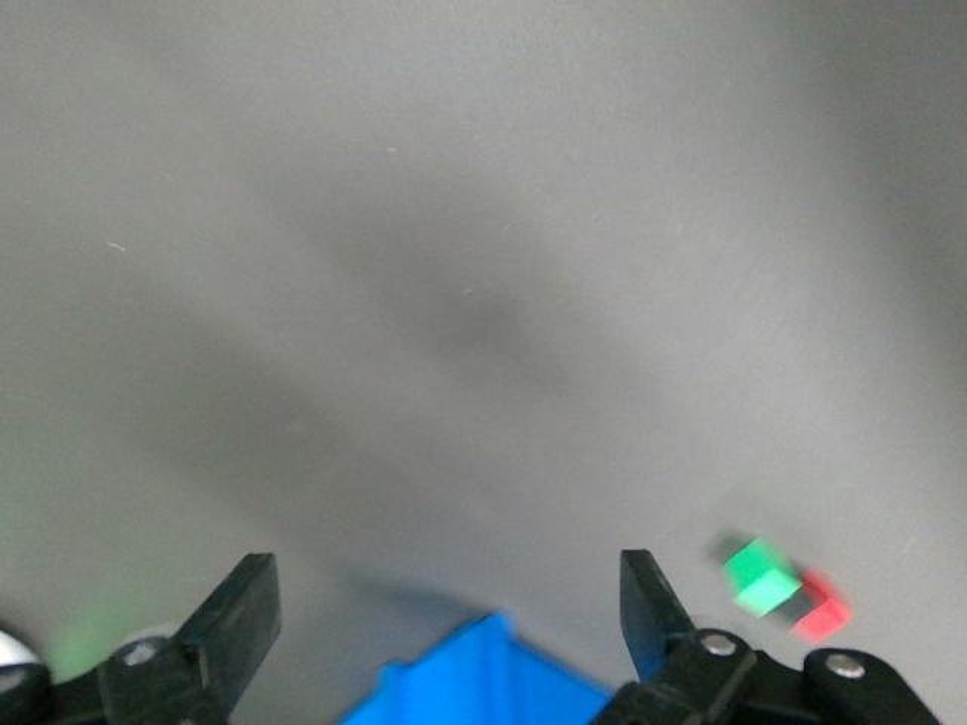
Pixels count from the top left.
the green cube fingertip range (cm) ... 40.8
